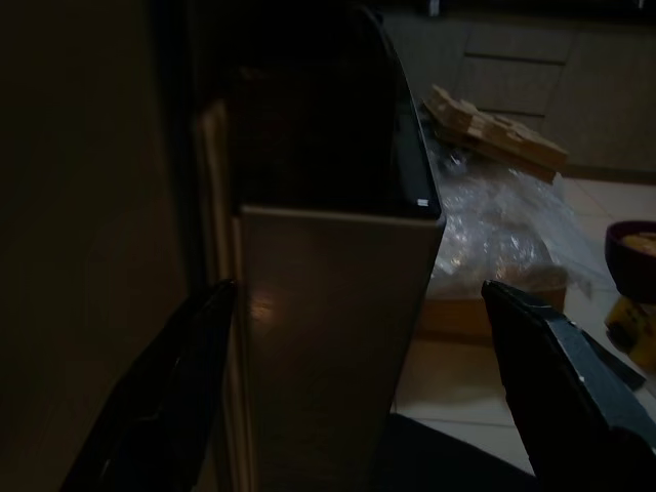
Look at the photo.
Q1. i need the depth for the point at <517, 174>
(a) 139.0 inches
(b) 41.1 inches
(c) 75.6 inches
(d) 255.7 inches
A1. (b)

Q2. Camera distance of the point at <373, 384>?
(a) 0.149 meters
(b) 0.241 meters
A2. (a)

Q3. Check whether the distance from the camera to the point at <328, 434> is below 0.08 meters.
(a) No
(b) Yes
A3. (a)

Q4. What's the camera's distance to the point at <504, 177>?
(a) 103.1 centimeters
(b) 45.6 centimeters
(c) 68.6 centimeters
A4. (a)

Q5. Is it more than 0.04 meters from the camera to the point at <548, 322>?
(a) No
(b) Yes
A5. (b)

